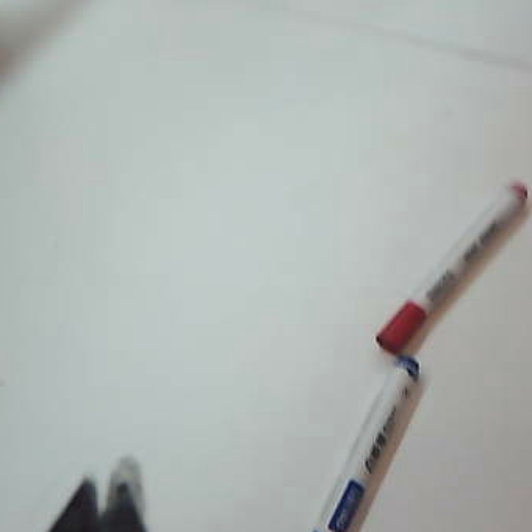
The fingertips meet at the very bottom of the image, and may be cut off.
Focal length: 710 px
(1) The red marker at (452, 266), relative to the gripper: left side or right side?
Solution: The red marker at (452, 266) lies to the gripper's right.
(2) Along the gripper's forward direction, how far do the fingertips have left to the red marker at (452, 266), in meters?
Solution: Depth-wise, along the approach, the red marker at (452, 266) lies in front of the fingers by 0.315 meters.
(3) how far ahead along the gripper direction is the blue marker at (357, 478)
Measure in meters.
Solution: The remaining forward travel before the fingers are even with the blue marker at (357, 478) is 0.206 meters.
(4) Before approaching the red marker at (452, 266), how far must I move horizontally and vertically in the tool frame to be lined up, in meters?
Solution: To center the red marker at (452, 266) on the tool axis, the gripper moves 0.182 meters right and 0.159 meters down.
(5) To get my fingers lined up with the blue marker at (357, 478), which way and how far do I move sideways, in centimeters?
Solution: Lining my fingers up with the blue marker at (357, 478) takes a sideways move of 10.7 centimeters right.
